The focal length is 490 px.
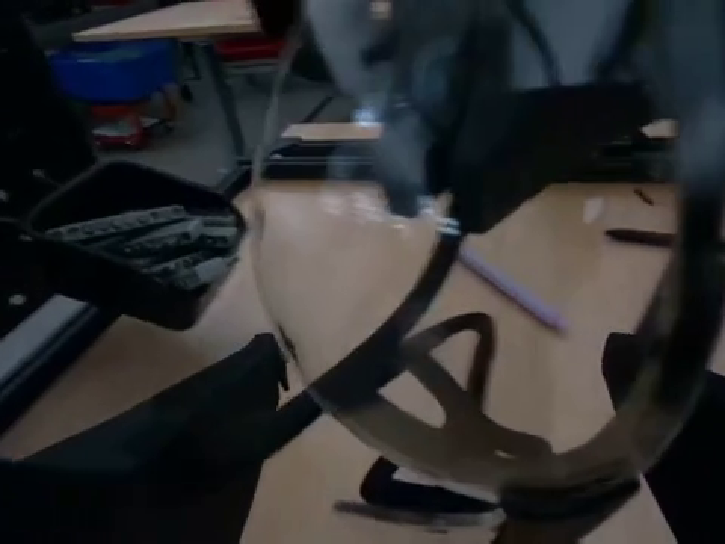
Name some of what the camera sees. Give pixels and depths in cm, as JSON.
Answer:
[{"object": "small black bin", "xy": [142, 248], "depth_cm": 32.3}]

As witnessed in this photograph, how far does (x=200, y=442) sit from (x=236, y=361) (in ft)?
0.069

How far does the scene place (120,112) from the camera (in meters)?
3.065

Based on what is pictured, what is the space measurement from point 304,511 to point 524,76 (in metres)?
0.250

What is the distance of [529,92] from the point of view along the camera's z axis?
6.1cm

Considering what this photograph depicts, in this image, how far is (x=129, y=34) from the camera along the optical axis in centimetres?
195.7

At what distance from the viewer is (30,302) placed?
0.369 metres

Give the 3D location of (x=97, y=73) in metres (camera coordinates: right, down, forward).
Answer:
(-1.364, -1.027, 2.632)

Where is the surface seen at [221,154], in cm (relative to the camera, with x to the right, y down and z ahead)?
(-76.5, -63.9, 274.0)

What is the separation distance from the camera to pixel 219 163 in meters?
2.639

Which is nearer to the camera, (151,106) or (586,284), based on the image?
(586,284)

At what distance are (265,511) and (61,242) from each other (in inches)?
7.58

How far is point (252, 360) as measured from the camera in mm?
91

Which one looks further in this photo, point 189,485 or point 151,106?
point 151,106

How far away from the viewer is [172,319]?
1.047ft

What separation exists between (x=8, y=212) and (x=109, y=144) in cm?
310.9

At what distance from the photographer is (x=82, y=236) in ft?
1.006

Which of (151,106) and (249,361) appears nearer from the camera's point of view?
(249,361)
